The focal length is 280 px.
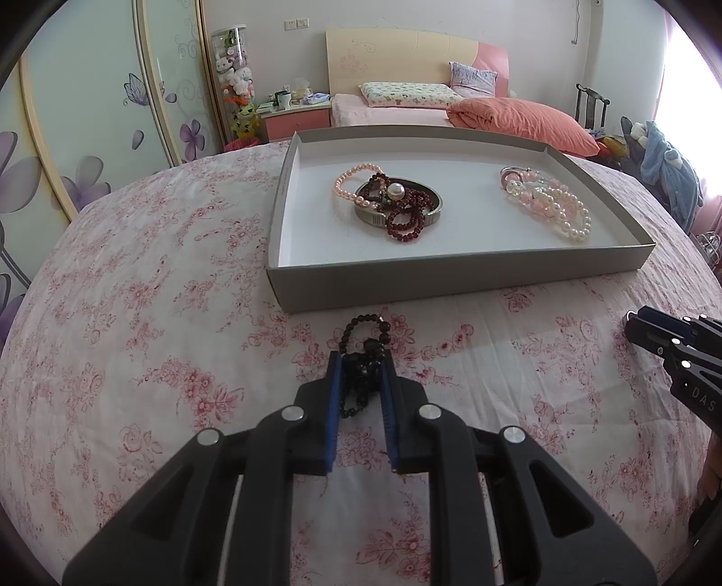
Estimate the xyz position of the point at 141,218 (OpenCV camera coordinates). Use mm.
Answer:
(-243, -83, 228)

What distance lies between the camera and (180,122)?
1.09 m

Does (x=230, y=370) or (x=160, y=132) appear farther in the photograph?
(x=160, y=132)

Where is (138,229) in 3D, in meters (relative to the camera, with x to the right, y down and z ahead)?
(-0.230, -0.068, 0.215)

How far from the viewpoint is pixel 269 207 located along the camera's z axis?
0.696 ft

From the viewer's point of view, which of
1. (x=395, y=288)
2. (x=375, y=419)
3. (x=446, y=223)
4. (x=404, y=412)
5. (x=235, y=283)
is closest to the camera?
(x=404, y=412)

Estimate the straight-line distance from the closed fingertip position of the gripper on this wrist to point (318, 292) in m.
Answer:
0.04

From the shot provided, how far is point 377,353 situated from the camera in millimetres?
122

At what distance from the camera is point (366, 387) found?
11.2cm

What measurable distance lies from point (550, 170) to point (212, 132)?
6.905ft

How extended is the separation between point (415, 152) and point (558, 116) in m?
1.29

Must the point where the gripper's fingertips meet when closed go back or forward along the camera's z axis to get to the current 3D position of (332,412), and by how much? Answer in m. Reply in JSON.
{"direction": "back", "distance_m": 0.055}

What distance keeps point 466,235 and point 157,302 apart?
22.2cm

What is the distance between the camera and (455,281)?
0.14 metres

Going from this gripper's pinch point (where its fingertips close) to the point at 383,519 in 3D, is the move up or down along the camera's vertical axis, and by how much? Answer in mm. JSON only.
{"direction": "down", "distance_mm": 55}

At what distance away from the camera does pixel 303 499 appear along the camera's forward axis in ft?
0.29

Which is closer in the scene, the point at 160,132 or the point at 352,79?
the point at 160,132

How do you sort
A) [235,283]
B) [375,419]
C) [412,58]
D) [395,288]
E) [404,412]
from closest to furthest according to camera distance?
1. [404,412]
2. [375,419]
3. [395,288]
4. [235,283]
5. [412,58]

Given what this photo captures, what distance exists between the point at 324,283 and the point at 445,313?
2.62 inches

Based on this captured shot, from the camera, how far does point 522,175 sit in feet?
0.74

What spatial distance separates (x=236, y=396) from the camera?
0.12 metres

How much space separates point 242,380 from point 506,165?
1.087 feet

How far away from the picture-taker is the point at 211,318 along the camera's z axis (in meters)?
0.15

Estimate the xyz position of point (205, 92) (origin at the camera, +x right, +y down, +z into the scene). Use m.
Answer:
(-1.088, -1.419, 1.326)

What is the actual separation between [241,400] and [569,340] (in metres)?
0.18

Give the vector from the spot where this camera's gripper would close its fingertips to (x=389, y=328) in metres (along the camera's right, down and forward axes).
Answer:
(0.015, -0.017, 0.009)

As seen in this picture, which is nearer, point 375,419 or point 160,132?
point 375,419
